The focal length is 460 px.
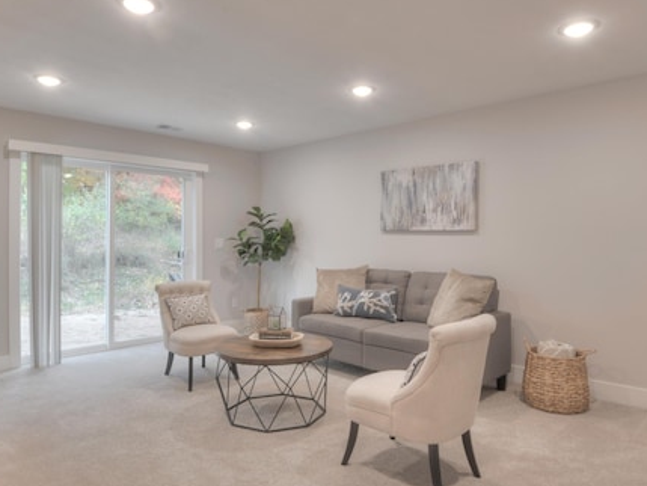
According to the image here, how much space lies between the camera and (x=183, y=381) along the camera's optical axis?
4120mm

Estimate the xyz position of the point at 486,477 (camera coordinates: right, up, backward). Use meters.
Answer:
(0.86, -1.23, -2.41)

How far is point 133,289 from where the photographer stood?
18.0 feet

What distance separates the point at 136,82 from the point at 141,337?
309cm

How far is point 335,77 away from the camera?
3.52m

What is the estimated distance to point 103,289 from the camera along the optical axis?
5.26m

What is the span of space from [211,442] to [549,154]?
133 inches

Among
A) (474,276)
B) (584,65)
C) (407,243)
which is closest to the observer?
(584,65)

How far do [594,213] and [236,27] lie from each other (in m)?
2.96

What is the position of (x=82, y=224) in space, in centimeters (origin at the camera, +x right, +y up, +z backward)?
(-259, 21, -510)

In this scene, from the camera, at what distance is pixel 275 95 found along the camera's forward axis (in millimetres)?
3991

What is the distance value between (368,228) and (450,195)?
1.10 metres

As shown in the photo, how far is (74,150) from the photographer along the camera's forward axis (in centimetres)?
487

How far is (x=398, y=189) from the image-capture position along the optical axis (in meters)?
4.89

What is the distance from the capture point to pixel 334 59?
10.4ft

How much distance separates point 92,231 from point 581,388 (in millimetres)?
4905

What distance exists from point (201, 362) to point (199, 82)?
2651mm

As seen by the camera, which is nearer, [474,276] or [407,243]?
[474,276]

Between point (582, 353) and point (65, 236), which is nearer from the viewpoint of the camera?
point (582, 353)

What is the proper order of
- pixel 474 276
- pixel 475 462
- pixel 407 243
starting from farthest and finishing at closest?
pixel 407 243 → pixel 474 276 → pixel 475 462

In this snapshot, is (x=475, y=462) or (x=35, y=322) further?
(x=35, y=322)

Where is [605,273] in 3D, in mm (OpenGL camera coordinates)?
(2187, -238, -3516)

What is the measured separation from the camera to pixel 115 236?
5297 mm
